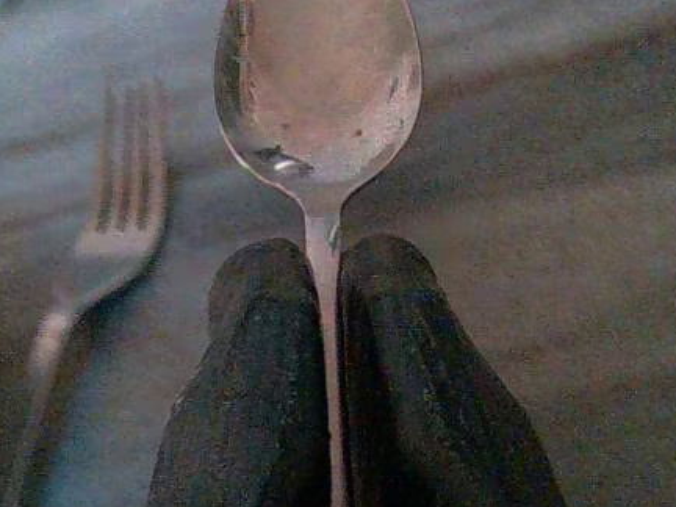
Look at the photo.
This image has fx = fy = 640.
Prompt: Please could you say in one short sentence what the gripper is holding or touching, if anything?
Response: The gripper appears to be holding a metal spoon by its handle.

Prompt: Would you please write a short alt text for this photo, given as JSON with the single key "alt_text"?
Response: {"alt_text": "A metal spoon between two dark gripper fingers, with a blurry fork to the left on a greyish surface."}

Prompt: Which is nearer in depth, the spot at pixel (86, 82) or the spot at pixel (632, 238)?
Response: spot at pixel (632, 238)

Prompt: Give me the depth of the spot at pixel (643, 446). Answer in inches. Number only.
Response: 3.9

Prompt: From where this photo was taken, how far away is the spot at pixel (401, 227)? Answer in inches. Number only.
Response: 5.3

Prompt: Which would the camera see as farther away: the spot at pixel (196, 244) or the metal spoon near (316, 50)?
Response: spot at pixel (196, 244)

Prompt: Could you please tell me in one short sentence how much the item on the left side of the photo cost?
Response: I'm sorry, but I can't tell its price from a photo.

